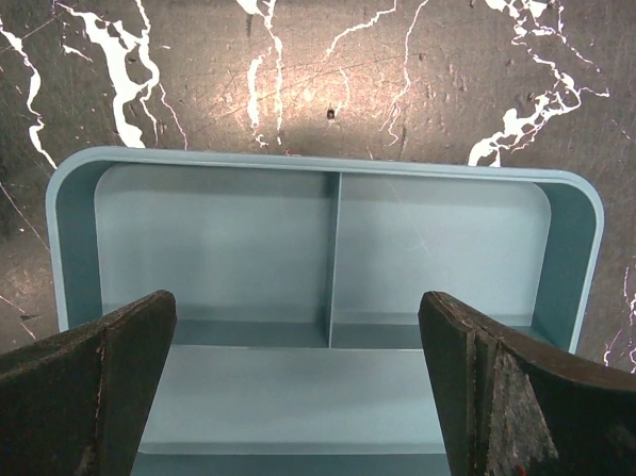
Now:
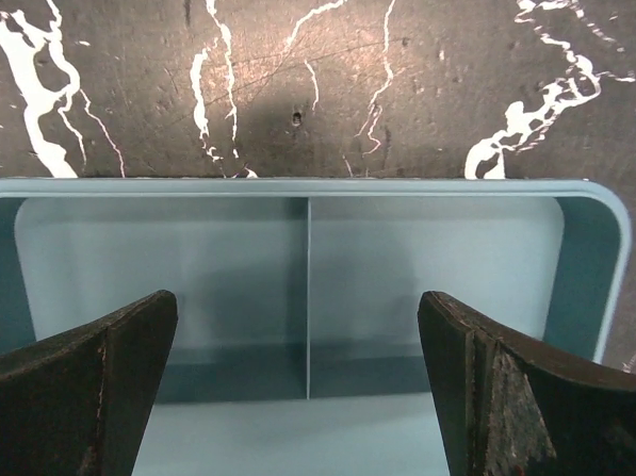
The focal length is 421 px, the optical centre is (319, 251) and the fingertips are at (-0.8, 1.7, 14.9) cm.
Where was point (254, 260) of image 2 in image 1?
[290, 231]
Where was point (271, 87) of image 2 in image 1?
[311, 88]
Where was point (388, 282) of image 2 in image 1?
[402, 255]
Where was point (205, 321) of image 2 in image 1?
[245, 282]
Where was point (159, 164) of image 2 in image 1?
[216, 146]
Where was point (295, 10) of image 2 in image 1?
[334, 28]
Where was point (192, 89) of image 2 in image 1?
[248, 87]
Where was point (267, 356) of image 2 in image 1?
[298, 317]
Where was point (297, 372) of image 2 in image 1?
[323, 331]
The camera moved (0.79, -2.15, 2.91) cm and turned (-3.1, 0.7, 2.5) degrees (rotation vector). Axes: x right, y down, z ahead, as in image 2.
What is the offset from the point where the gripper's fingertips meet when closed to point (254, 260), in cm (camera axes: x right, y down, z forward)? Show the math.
Same point in image 1: (290, 231)
Lens distortion: small
With the camera's turn undone = (290, 231) rotated by (3.1, -0.7, -2.5) degrees = (283, 209)
Shift in y = 209 - 260 = -51 px
Pixels from centre = 209 - 251 = -42 px
Depth = (focal length * move down - pixels from centre * move ahead) / shift = (421 * (-2.15) - (-42) * 2.91) / (-51) = (-905.15 - (-122.22)) / (-51) = -782.93 / (-51) = 15.4 cm
Right of the camera = (x - centre x) * depth / focal length = (254 - 319) * 15.4 / 421 = -2.4 cm
Down from the camera = (y - centre y) * depth / focal length = (260 - 251) * 15.4 / 421 = 0.3 cm
From the fingertips = (right, down, depth) - fingertips = (-2.4, 0.3, 15.4) - (-0.8, 1.7, 14.9) = (-1.6, -1.4, 0.5) cm
If I closed now, would that point be between the fingertips? maybe
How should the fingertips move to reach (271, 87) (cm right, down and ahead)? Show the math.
Same point in image 1: (311, 88)
Lens distortion: small
With the camera's turn undone = (311, 88) rotated by (3.1, -0.7, -2.5) degrees = (298, 62)
Shift in x = 298 - 271 = 27 px
Pixels from centre = 298 - 319 = -21 px
Depth = (focal length * move right - pixels from centre * move ahead) / shift = (421 * 0.79 - (-21) * 2.91) / 27 = (332.59 - (-61.11)) / 27 = 393.7 / 27 = 14.6 cm
Right of the camera = (x - centre x) * depth / focal length = (271 - 319) * 14.6 / 421 = -1.7 cm
Down from the camera = (y - centre y) * depth / focal length = (87 - 251) * 14.6 / 421 = -5.7 cm
From the fingertips = (right, down, depth) - fingertips = (-1.7, -5.7, 14.6) - (-0.8, 1.7, 14.9) = (-0.9, -7.4, -0.3) cm
If I closed now, would that point be between the fingertips? no
